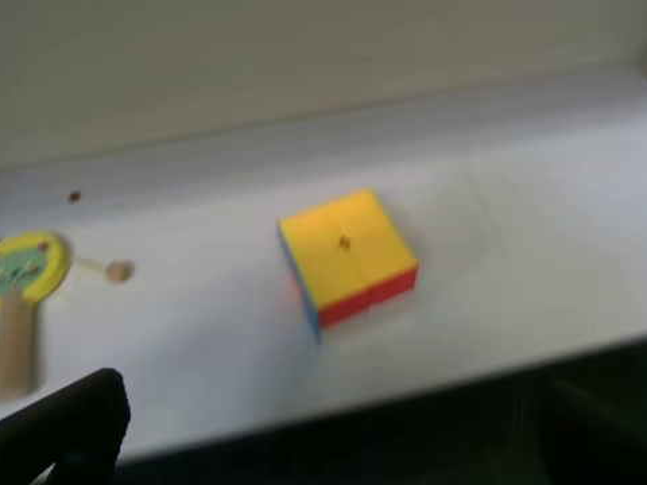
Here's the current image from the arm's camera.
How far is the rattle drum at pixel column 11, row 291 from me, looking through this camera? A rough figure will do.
Around 10 in.

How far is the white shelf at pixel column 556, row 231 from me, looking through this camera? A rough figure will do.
Around 10 in.

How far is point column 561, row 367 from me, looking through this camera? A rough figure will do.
Around 9 in.

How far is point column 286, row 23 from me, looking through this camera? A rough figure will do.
Around 11 in.

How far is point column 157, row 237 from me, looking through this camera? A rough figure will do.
Around 11 in.

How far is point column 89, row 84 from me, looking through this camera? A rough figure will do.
Around 11 in.

